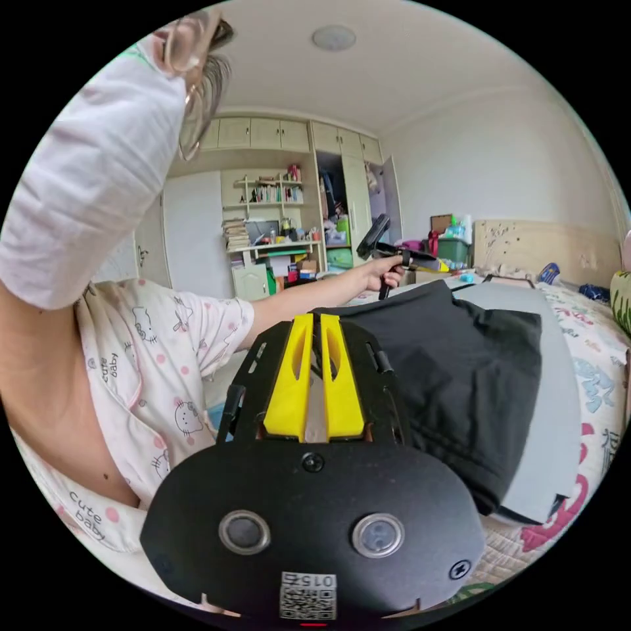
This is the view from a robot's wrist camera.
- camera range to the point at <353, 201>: 2.315m
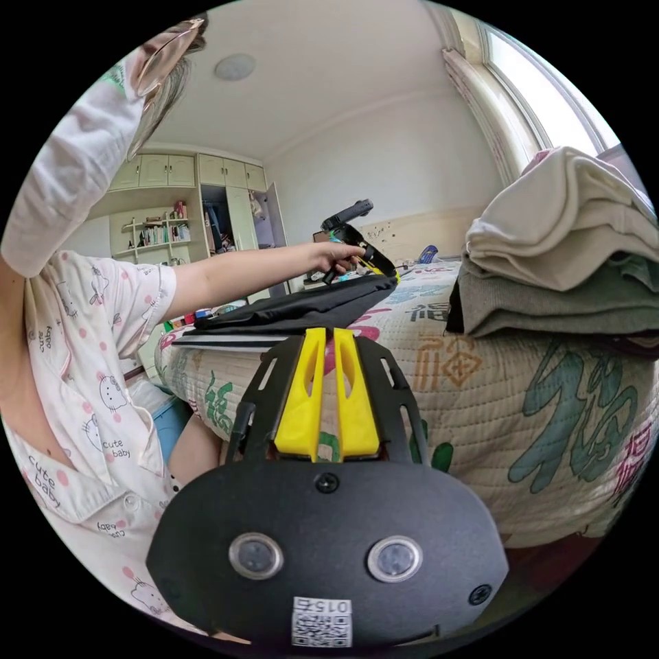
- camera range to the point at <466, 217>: 1.614m
